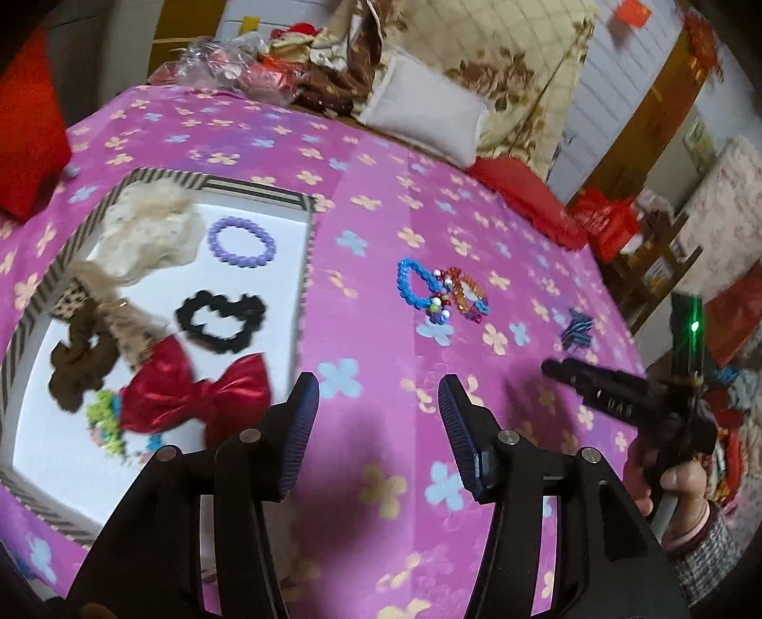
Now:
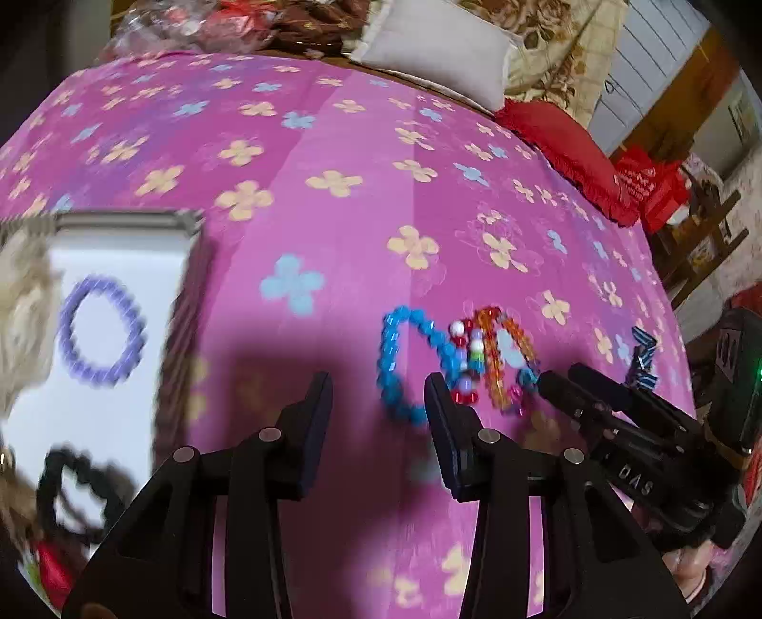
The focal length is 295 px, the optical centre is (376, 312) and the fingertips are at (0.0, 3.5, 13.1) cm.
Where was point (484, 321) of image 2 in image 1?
[452, 273]
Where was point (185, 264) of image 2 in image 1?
[307, 225]
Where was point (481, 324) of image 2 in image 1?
[449, 273]
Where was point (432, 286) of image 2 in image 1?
[422, 254]
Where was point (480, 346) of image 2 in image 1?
[449, 281]
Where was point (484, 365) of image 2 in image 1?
[452, 291]
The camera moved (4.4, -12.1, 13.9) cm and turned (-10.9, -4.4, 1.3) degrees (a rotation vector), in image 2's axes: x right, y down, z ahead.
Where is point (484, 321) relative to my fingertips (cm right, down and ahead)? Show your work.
In image 1: (452, 273)
Lens distortion: small
Corrected for the turn = (452, 273) rotated by (10.9, 4.4, -1.3) degrees = (479, 210)
Shift in y = 210 − 321 = -111 px
Pixels from centre = 210 − 312 = -102 px
Depth = (focal length × move down − pixels from centre × move ahead) ÷ shift = (295 × (-12.1) − (-102) × 13.9) ÷ (-111) = (-3569.5 − (-1417.8)) ÷ (-111) = -2151.7 ÷ (-111) = 19.4 cm
Right of the camera ≈ 7.5 cm
Down from the camera ≈ 0.6 cm
Offset = (right, down, depth) − fingertips = (7.5, 0.6, 19.4) − (0.0, 3.5, 13.1) = (7.5, -2.9, 6.3) cm
Between the fingers? no
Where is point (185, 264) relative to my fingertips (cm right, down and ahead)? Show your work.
In image 1: (307, 225)
Lens distortion: too large to triangulate
Depth by eye ≈ 11.1 cm
Right of the camera ≈ -8.6 cm
Down from the camera ≈ -2.1 cm
Offset = (right, down, depth) − fingertips = (-8.6, -2.1, 11.1) − (0.0, 3.5, 13.1) = (-8.6, -5.6, -2.0) cm
Between the fingers? no
